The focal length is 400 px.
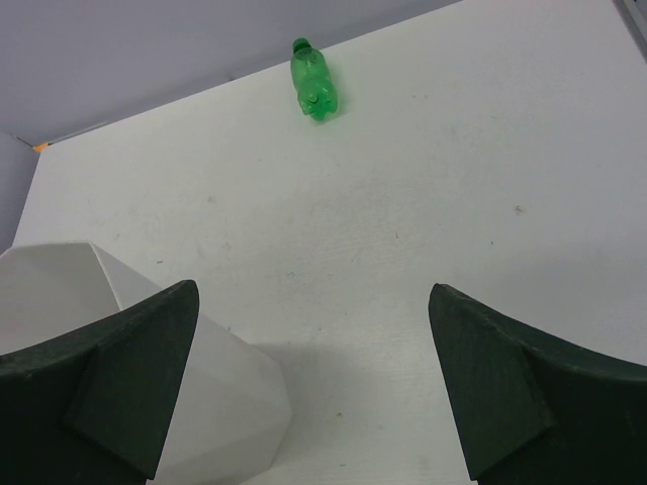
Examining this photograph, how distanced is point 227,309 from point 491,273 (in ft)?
1.12

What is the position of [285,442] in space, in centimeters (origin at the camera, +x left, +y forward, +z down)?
(4.1, 45.1, 22.9)

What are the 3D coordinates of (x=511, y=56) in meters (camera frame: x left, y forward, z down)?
(-0.264, 0.548, -0.258)

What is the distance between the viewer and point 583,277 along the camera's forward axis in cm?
40.9

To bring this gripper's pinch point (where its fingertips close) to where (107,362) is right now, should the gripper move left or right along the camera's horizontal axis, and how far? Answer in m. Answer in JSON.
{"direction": "left", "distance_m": 0.044}

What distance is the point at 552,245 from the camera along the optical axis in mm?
432

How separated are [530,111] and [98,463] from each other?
0.57 metres

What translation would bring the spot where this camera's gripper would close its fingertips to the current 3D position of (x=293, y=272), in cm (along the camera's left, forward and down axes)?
(3.4, 38.7, 2.3)

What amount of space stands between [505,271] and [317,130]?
345 millimetres

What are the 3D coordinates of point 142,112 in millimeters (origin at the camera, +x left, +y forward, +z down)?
(373, 822, -267)

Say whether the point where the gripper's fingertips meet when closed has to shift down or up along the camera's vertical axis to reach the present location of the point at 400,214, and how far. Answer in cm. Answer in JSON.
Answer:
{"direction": "up", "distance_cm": 5.3}

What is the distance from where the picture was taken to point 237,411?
0.34 meters

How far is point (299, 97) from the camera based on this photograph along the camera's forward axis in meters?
0.60

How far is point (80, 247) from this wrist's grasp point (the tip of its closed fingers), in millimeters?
209

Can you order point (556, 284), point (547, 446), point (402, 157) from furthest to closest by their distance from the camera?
point (402, 157) → point (556, 284) → point (547, 446)

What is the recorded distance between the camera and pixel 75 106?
2.679 feet

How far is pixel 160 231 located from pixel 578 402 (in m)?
0.67

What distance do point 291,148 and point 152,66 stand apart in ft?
1.11

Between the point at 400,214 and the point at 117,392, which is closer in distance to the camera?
the point at 117,392

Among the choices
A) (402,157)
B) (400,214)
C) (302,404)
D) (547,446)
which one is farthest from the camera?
(402,157)

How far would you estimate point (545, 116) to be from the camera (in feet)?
1.62

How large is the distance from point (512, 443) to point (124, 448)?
8.9cm

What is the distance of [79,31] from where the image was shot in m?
0.67

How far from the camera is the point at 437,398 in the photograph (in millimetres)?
413

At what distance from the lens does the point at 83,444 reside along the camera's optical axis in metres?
0.08

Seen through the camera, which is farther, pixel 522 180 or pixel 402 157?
pixel 402 157
